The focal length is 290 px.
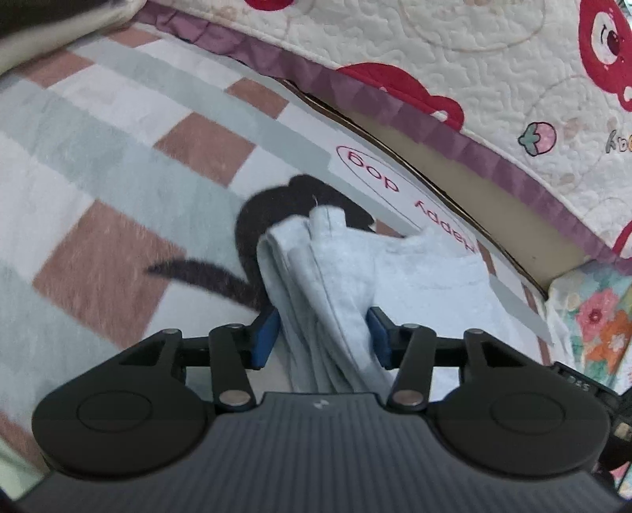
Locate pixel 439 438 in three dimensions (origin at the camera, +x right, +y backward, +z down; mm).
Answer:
(23, -46, 37)

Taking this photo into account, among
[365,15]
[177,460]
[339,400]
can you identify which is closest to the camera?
[177,460]

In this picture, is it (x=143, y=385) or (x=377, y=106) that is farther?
(x=377, y=106)

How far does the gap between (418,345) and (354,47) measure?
0.386 metres

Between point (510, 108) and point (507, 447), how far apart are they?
0.457 meters

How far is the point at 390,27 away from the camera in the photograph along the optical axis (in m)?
0.306

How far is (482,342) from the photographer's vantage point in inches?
3.41

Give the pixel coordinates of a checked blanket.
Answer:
(119, 166)

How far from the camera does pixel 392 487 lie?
0.036 m

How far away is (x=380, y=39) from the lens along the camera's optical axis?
31.9cm

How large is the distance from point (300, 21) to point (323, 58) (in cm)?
6.5

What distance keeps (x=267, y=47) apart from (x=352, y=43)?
0.377ft

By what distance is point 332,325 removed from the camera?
0.427 ft

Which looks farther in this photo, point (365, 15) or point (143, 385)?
point (365, 15)

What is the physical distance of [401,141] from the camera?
39.3 cm

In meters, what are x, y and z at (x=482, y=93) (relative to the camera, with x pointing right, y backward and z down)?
(0.231, -0.334, -0.223)

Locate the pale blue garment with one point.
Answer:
(415,272)

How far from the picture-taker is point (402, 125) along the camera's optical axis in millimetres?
381

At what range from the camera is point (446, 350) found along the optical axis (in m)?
0.094
